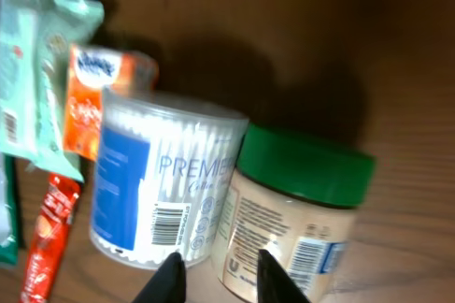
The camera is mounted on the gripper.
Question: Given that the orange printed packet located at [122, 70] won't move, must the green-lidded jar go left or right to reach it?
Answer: left

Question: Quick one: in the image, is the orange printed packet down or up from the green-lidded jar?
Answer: up

